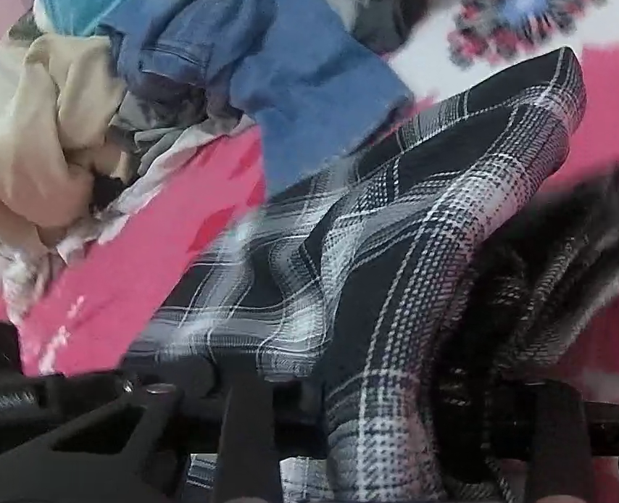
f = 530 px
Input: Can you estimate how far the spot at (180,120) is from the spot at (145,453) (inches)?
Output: Roughly 25.1 in.
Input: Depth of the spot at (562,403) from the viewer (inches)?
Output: Roughly 3.2 in.
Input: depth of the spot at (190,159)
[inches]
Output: Roughly 25.2 in.
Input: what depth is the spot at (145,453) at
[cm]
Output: Roughly 7.0 cm.
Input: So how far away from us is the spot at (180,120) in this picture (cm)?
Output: Roughly 66.3 cm.
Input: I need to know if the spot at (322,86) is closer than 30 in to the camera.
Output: Yes.
